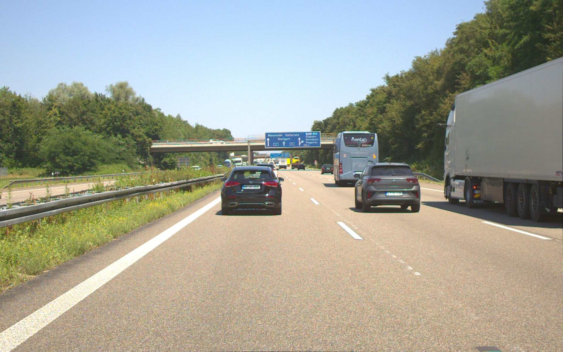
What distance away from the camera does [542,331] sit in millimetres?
9282

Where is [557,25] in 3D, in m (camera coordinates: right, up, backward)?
(17.61, 9.26, -63.66)

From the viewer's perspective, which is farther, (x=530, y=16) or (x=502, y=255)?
(x=530, y=16)

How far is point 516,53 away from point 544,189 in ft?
157

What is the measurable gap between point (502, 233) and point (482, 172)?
11.6 m

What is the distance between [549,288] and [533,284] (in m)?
0.32

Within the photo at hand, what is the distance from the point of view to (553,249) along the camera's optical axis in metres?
18.0

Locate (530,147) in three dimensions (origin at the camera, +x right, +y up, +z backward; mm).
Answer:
(6713, 668, -26892)

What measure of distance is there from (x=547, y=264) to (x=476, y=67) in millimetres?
64575

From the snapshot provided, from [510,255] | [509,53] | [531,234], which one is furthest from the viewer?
[509,53]

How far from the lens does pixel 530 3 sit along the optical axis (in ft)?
215

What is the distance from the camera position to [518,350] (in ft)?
27.3

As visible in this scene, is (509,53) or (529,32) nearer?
(529,32)

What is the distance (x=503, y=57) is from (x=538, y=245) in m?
62.0

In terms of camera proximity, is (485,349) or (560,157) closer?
(485,349)

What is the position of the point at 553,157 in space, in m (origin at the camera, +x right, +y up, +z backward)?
(6.77, 0.37, -24.83)

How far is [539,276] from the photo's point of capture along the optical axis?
13.7 meters

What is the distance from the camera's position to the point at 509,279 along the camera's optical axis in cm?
1331

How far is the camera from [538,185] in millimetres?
26595

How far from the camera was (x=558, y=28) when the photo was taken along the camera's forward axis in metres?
65.0

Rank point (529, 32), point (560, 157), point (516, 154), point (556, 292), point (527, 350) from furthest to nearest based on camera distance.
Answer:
point (529, 32)
point (516, 154)
point (560, 157)
point (556, 292)
point (527, 350)

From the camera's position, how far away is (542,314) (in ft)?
33.8

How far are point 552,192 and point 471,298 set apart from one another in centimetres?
1480
